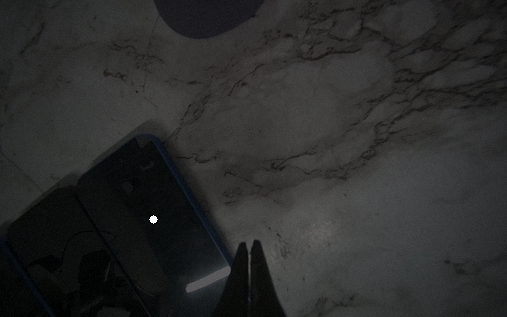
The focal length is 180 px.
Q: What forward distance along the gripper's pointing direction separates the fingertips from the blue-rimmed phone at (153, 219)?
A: 1.1 inches
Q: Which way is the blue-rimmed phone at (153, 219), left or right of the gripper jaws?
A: left
